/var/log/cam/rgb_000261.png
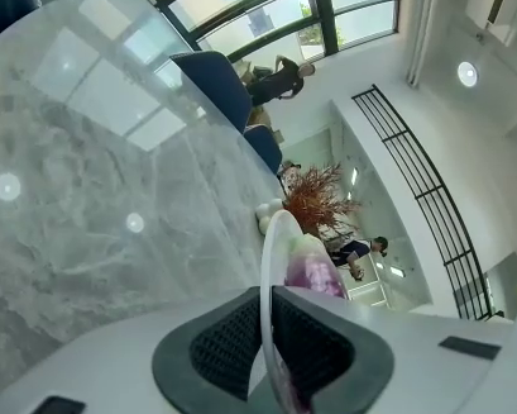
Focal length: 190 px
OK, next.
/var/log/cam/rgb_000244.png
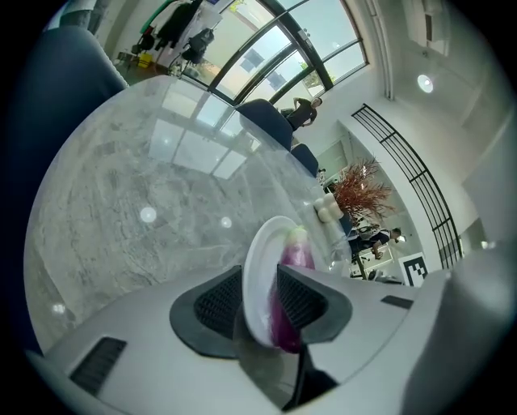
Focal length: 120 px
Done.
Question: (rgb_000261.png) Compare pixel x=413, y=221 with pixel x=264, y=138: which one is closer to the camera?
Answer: Pixel x=264, y=138 is in front.

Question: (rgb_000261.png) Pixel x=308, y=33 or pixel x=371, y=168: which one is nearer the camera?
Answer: Pixel x=308, y=33, by the look of it.

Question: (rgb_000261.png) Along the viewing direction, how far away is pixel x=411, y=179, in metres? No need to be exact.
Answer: Depth: 3.3m.

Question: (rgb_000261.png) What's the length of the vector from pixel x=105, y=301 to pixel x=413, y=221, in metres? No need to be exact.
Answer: I'd say 4.2m.

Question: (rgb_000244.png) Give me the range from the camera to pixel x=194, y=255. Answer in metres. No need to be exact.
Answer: Approximately 0.1m.

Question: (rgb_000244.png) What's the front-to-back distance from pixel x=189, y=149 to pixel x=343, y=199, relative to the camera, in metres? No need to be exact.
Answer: Around 0.2m deeper.

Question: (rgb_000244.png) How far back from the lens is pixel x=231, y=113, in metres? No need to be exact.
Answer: Approximately 0.3m.

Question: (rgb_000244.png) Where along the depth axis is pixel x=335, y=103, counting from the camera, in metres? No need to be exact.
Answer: Roughly 2.8m.

